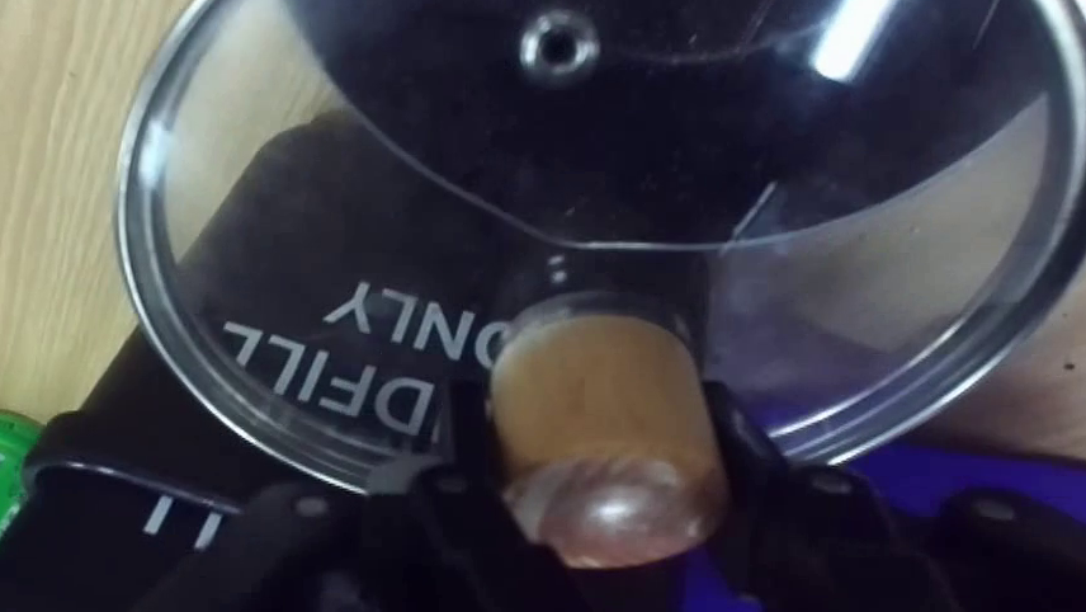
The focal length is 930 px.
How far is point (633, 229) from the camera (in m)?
0.159
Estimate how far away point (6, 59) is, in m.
0.389
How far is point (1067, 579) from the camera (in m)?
0.107
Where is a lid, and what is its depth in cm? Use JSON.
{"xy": [707, 90], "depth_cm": 14.3}
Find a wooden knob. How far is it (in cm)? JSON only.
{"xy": [617, 478], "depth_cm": 13.9}
